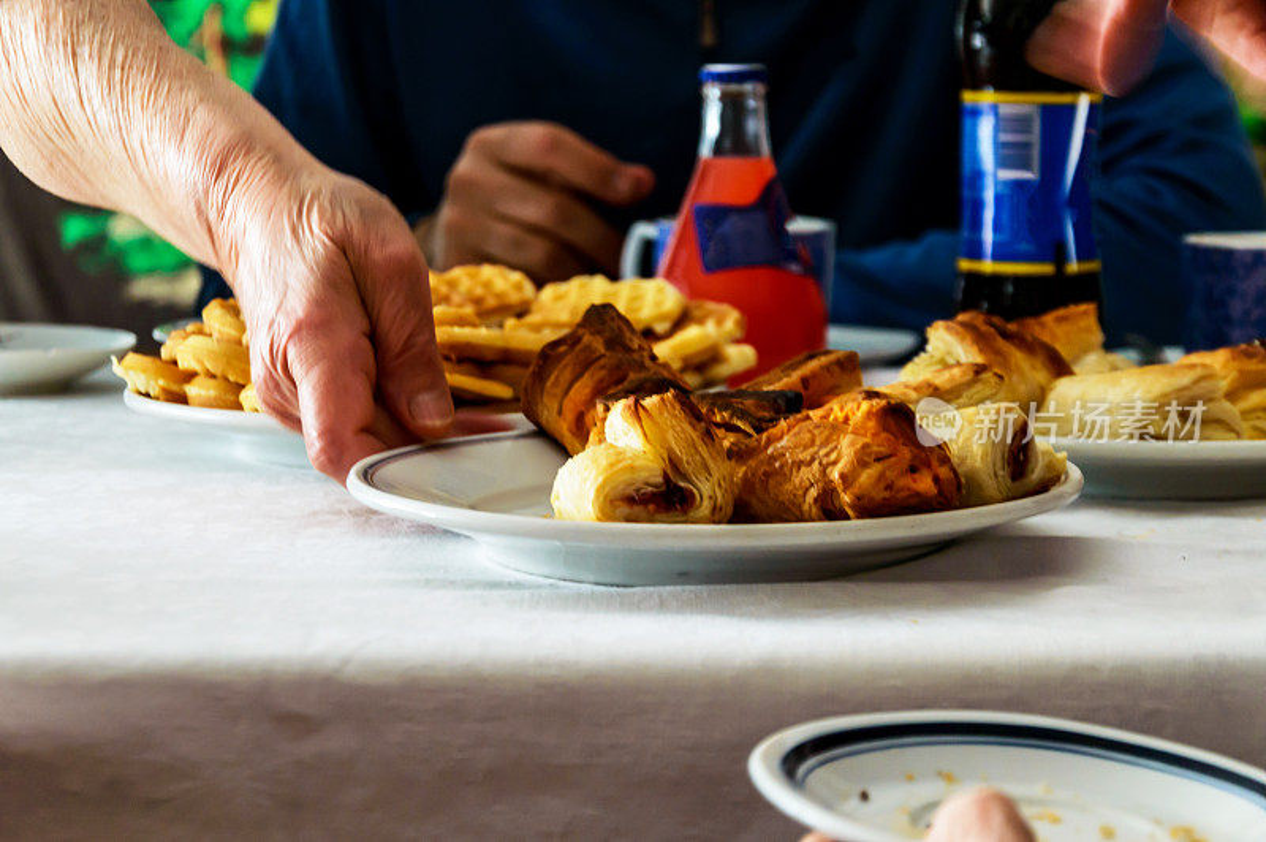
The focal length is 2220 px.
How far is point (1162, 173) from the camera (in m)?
1.58
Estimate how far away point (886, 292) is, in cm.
147.1
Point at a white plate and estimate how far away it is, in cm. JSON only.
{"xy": [638, 553], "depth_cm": 68.2}
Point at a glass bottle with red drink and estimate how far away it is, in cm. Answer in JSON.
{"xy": [744, 223], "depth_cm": 107.0}
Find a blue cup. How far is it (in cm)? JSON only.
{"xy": [663, 231], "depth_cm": 117.0}
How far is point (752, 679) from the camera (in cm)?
63.6
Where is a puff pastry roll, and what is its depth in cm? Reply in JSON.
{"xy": [845, 466], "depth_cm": 69.8}
